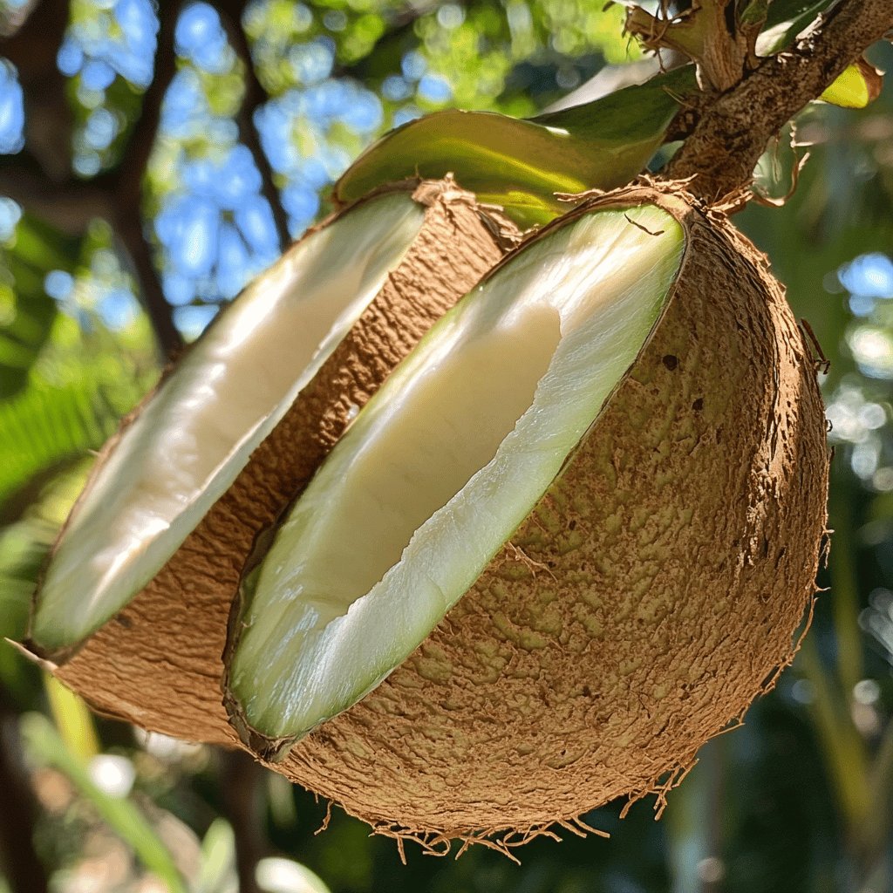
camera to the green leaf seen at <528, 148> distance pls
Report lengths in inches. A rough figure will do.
Approx. 13 in.
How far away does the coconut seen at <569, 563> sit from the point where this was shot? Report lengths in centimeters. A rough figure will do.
Approx. 28 cm.
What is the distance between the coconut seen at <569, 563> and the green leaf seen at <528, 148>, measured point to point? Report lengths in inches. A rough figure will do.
Approx. 4 in.
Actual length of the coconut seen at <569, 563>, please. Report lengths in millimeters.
Approx. 138 mm.
